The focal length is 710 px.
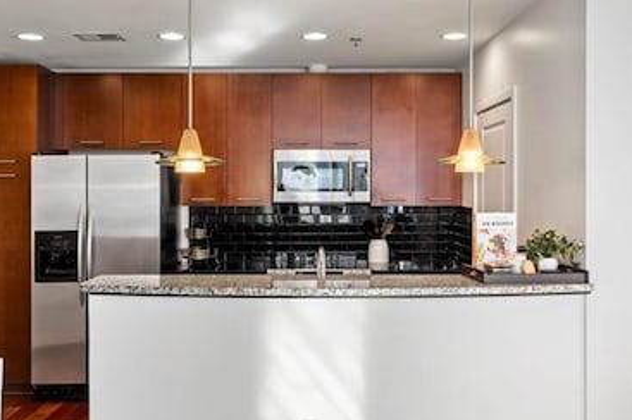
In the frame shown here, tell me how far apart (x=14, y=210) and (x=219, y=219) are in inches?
60.7

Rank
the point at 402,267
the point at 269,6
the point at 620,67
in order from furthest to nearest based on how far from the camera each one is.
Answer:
the point at 402,267, the point at 269,6, the point at 620,67

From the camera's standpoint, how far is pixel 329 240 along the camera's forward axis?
19.0 ft

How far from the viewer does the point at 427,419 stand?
3.00 meters

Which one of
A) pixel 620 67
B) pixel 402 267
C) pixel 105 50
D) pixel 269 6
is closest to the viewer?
pixel 620 67

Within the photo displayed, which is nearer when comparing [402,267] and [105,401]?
[105,401]

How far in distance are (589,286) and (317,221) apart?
3081 mm

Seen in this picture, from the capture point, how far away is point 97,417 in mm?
3000

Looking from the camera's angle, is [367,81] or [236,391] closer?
[236,391]

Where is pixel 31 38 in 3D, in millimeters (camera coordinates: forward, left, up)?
(4371, 1756, 1061)

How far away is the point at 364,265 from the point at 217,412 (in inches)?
115

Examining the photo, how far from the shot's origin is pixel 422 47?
15.3ft

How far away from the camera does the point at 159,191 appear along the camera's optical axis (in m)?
4.92

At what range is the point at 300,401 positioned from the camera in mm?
3005

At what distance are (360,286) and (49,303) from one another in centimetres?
286

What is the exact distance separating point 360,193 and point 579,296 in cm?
257

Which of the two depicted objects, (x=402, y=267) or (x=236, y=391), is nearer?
(x=236, y=391)

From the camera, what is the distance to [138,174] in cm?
490

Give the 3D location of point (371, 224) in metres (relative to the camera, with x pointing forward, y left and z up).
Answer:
(5.83, -0.45, -0.12)

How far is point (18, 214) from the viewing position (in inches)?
199

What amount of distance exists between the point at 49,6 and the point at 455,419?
280cm

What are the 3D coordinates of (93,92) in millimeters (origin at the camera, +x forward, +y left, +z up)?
(5411, 1697, 904)

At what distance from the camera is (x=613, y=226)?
116 inches
